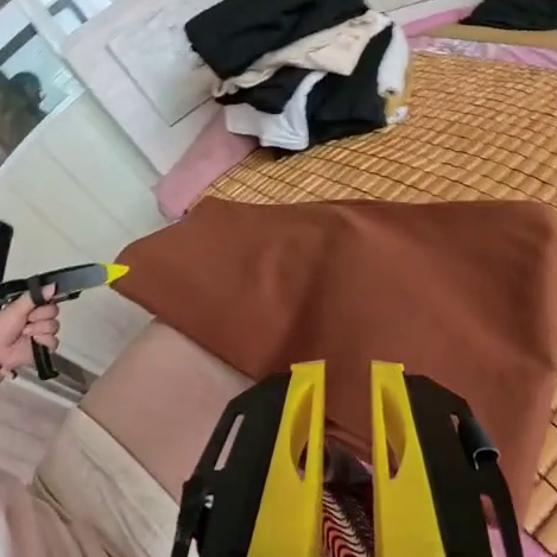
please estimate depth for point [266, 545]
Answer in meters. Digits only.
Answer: 0.052
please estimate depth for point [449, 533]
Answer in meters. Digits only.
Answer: 0.046
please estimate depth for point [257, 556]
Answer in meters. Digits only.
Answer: 0.050
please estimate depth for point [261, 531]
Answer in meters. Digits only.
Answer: 0.055
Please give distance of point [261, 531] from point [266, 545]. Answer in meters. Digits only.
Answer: 0.004
